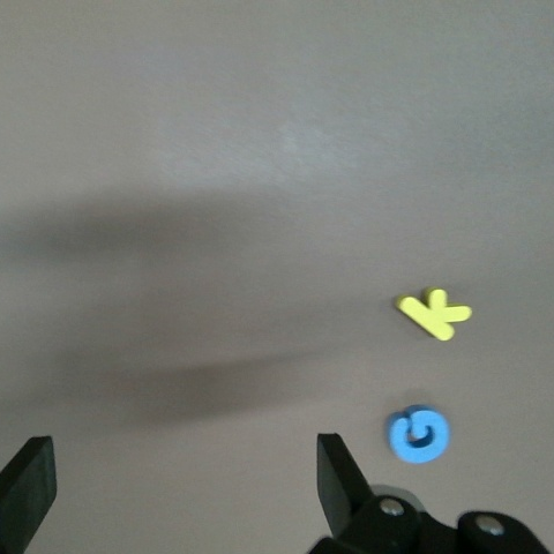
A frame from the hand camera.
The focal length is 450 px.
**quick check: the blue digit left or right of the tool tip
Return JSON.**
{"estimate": "right"}

